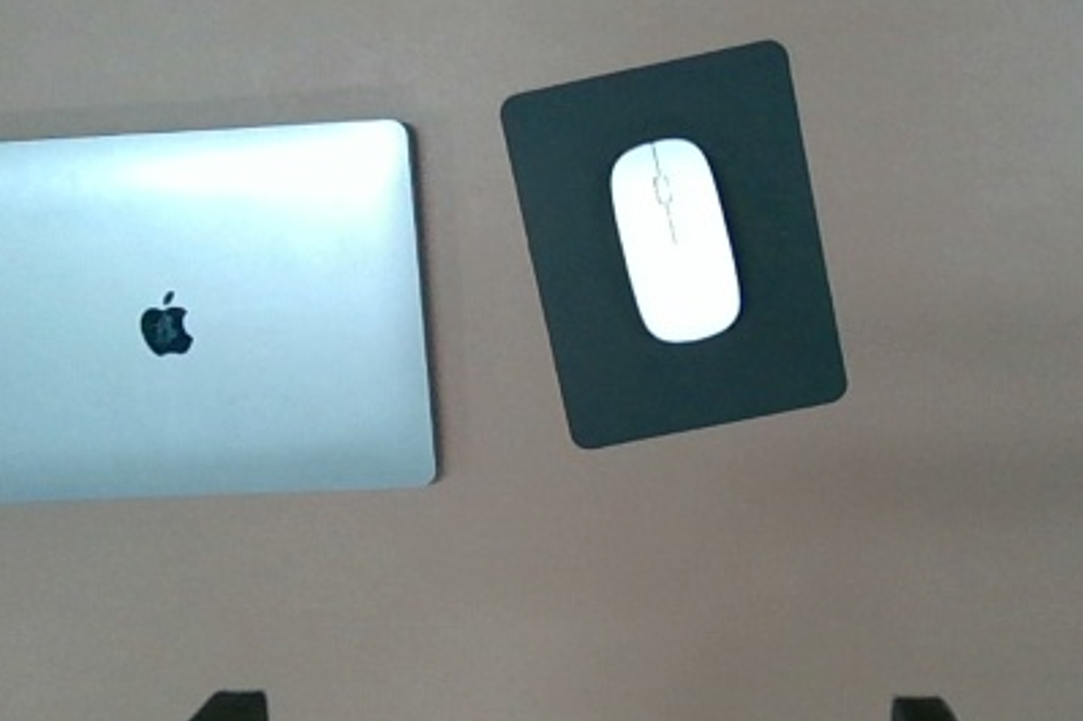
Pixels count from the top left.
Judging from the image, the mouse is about 112 mm long.
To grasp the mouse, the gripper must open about 57 mm.
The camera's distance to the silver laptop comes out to 609 mm.
